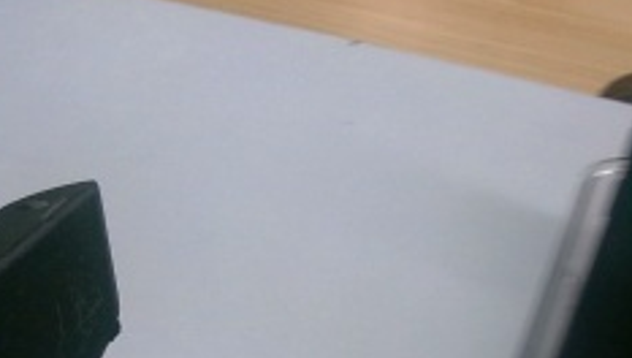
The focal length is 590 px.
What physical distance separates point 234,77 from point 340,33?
7.4 cm

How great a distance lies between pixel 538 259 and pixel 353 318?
0.078m

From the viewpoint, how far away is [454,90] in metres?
0.290

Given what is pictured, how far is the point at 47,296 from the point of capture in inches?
2.98

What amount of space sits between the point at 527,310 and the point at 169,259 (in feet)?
0.540

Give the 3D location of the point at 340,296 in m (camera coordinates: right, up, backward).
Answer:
(0.011, -0.050, -0.246)

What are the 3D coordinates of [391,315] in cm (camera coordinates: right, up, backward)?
(3.1, -5.5, -23.4)

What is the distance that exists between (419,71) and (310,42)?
7.1 cm

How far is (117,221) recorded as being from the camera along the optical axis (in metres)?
0.308

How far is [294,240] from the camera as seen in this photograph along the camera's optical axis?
26.9cm

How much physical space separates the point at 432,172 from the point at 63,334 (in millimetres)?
208

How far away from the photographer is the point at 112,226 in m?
0.307

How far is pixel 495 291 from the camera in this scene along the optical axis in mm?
226

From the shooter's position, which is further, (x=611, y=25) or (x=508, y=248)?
(x=611, y=25)

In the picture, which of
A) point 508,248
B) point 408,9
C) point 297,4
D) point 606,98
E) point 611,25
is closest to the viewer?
point 508,248

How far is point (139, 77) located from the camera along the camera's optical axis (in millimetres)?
368

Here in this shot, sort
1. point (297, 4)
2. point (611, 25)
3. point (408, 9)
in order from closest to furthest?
point (611, 25) → point (408, 9) → point (297, 4)

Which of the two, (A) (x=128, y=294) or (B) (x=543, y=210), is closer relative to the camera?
(B) (x=543, y=210)

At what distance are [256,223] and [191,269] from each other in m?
0.037

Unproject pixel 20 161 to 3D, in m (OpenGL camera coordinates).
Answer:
(-0.171, 0.010, -0.356)

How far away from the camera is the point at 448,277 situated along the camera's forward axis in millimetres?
236

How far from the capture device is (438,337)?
0.223m

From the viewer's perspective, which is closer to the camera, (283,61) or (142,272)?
(142,272)
